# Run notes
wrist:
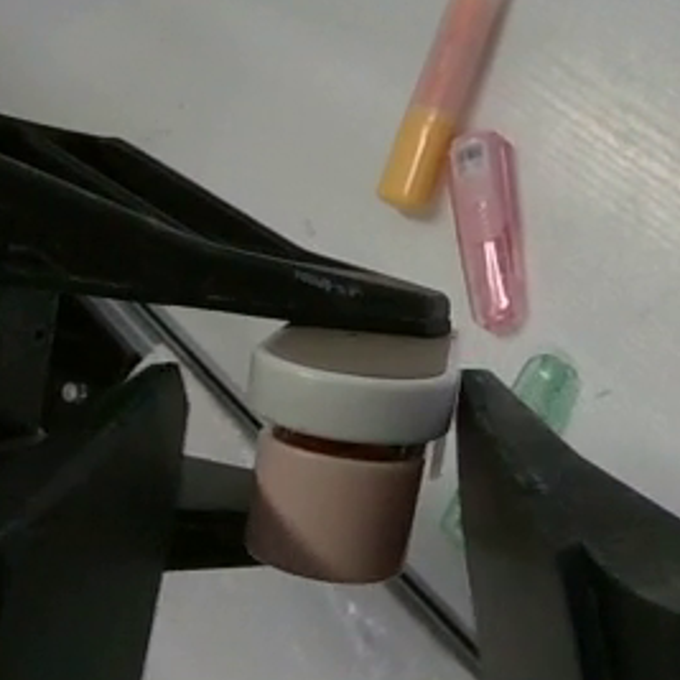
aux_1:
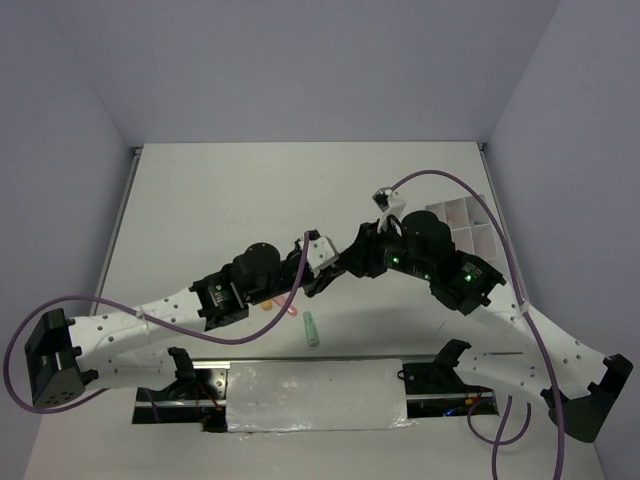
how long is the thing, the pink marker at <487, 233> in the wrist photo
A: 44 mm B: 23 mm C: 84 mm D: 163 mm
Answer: C
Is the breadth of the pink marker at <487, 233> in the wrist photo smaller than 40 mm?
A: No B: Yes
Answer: B
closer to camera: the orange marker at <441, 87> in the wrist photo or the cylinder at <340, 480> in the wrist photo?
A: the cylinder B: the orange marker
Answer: A
